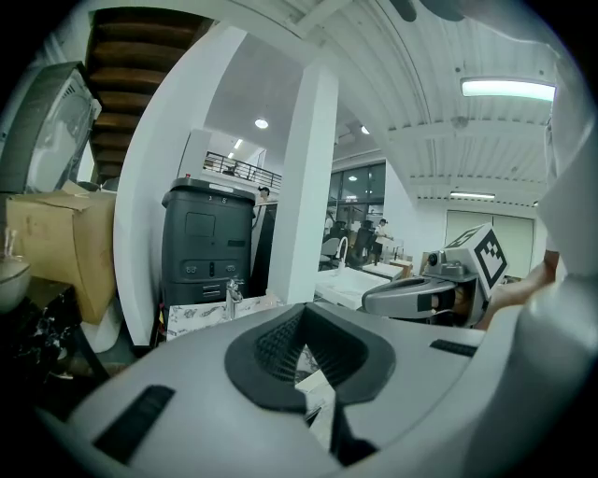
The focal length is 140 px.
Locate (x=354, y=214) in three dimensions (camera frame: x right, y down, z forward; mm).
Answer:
(2410, -972, 6060)

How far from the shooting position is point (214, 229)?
737 millimetres

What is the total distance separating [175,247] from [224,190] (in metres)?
0.413

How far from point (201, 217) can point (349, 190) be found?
6.691 m

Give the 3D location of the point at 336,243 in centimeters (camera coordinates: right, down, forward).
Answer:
(59.1, 11.8, 226.4)

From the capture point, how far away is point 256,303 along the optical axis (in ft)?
1.937

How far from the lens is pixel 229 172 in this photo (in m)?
4.962

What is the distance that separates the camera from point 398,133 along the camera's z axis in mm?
1673

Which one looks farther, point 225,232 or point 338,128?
point 338,128

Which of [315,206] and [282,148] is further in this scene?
[282,148]

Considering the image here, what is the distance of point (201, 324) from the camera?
397 mm

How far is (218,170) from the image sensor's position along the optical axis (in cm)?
474.6

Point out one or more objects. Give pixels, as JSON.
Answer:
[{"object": "faucet", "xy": [233, 298]}]

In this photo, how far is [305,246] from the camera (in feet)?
2.535

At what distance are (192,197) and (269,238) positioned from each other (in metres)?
0.652

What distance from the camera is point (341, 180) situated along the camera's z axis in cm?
676.7

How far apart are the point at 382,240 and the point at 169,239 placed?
4818 millimetres
